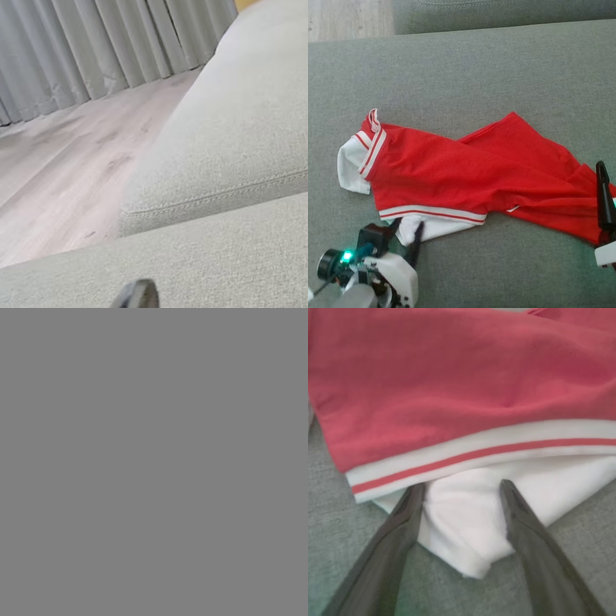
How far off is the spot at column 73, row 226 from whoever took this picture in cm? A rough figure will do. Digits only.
168
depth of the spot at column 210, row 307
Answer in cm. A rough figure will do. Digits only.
29
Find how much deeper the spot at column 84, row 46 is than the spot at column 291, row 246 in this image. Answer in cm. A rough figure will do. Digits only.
360
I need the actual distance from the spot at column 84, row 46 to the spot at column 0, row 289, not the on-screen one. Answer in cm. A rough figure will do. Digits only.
359
